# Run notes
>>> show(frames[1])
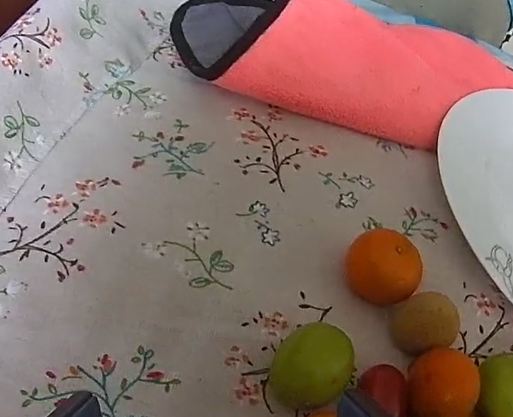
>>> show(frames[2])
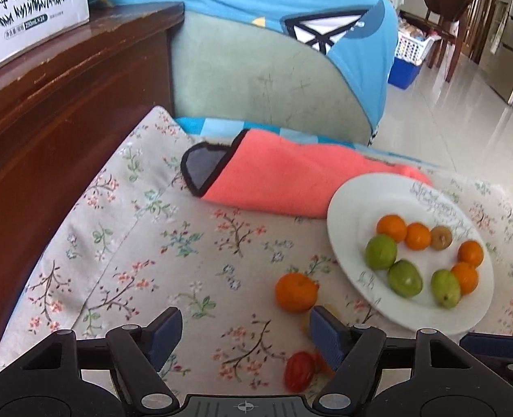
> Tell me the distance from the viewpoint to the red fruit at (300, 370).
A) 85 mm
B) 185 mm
B)
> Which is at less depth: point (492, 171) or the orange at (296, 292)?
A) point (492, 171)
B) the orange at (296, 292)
B)
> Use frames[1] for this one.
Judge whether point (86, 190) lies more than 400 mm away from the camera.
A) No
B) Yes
A)
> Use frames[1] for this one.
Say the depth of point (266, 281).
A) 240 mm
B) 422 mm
A)
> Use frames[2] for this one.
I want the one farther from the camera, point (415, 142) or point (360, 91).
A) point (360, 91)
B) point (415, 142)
B)
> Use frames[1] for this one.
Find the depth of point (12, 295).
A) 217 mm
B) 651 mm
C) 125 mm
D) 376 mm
A)
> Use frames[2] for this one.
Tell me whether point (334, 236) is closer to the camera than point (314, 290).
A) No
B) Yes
A)
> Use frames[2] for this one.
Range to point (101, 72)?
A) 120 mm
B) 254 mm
B)
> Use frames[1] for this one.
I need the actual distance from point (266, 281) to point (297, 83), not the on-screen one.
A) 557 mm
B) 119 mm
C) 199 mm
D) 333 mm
B)
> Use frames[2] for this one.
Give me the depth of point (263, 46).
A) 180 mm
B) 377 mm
B)
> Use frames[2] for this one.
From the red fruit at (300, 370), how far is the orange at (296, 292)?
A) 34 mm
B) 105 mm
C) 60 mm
C)
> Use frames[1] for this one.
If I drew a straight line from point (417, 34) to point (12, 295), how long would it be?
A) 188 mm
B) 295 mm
B)
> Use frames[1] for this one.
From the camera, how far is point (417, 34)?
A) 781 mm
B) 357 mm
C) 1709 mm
B)
